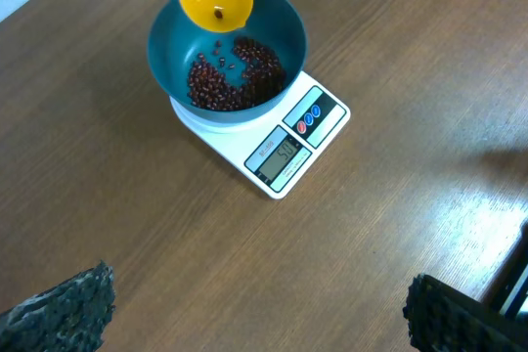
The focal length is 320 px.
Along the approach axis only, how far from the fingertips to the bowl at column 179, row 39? Around 34.0 centimetres.
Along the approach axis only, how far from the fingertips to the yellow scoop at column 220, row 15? Around 25.4 centimetres.
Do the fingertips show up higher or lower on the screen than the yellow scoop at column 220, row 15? Lower.
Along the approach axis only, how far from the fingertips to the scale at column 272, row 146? Around 29.7 centimetres.
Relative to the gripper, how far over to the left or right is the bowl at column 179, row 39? 10.3 centimetres to the left.
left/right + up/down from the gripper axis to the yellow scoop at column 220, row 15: 4.1 centimetres to the left, then 7.8 centimetres up.
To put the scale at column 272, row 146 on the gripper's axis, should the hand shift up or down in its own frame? Down.
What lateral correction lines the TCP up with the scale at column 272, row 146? 0.8 centimetres to the right.
